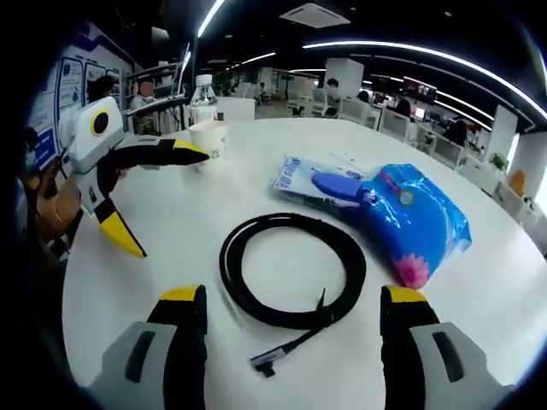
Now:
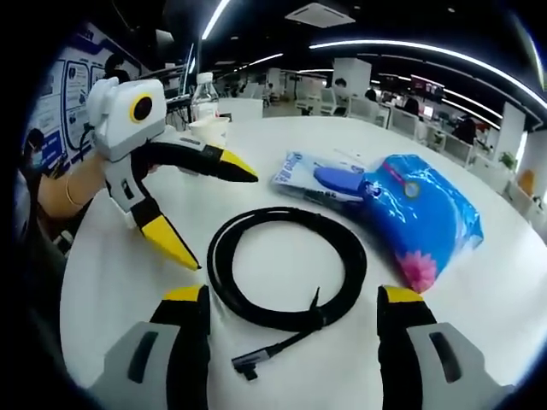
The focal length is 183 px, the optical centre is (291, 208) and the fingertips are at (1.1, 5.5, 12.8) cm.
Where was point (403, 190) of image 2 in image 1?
[399, 197]
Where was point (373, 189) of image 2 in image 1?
[371, 196]
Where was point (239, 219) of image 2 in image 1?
[245, 225]
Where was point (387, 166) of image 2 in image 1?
[384, 175]
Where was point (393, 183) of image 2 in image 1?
[389, 191]
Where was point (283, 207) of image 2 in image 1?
[285, 214]
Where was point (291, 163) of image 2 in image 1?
[290, 169]
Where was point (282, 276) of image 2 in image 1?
[288, 278]
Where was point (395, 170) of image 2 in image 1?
[391, 179]
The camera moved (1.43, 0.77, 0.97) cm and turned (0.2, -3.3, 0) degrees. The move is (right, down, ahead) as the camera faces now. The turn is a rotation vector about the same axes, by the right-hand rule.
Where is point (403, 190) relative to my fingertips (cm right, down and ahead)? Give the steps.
In image 1: (399, 197)
Lens distortion: too large to triangulate
Depth by eye ≈ 15.8 cm
Right of the camera ≈ 11.2 cm
Down from the camera ≈ -1.8 cm
From the fingertips = (right, down, depth) - fingertips = (11.2, -1.8, 15.8) - (1.1, 5.5, 12.8) = (10.1, -7.3, 3.0) cm
Between the fingers? no
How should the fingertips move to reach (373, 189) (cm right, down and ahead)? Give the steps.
In image 1: (371, 196)
Lens distortion: too large to triangulate
Depth by eye ≈ 17.7 cm
Right of the camera ≈ 8.6 cm
Down from the camera ≈ -2.0 cm
From the fingertips = (right, down, depth) - fingertips = (8.6, -2.0, 17.7) - (1.1, 5.5, 12.8) = (7.5, -7.5, 4.9) cm
Between the fingers? no
